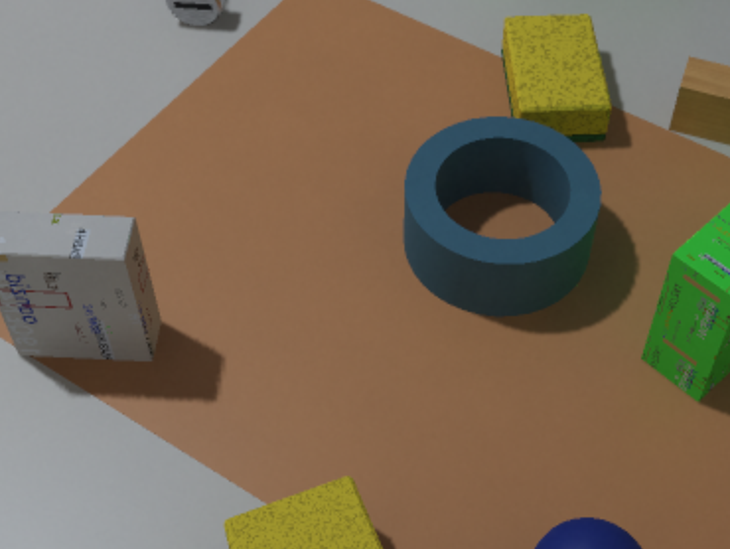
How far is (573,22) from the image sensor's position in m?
0.778

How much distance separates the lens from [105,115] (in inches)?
30.56

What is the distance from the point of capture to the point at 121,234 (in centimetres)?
59.8

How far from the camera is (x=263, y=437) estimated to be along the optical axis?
631mm

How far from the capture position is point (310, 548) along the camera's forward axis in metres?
0.549

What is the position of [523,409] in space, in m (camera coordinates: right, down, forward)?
(0.084, 0.072, 0.638)

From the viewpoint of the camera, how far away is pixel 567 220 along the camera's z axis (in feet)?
2.150

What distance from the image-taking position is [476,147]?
697 millimetres

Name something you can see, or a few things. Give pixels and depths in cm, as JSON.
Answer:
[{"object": "block", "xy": [721, 103], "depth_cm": 73.1}]

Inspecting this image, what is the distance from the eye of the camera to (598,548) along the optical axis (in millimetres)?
529

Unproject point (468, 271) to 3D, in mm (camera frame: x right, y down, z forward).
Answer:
(56, -2, 649)
